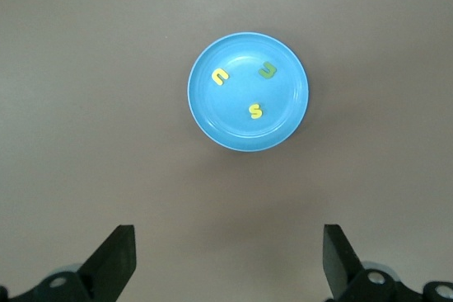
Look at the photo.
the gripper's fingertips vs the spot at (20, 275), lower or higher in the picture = Higher
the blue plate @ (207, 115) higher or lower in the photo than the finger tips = Higher
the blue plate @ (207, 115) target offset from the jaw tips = Left by 6.4 centimeters; up by 2.1 centimeters; forward by 37.9 centimeters
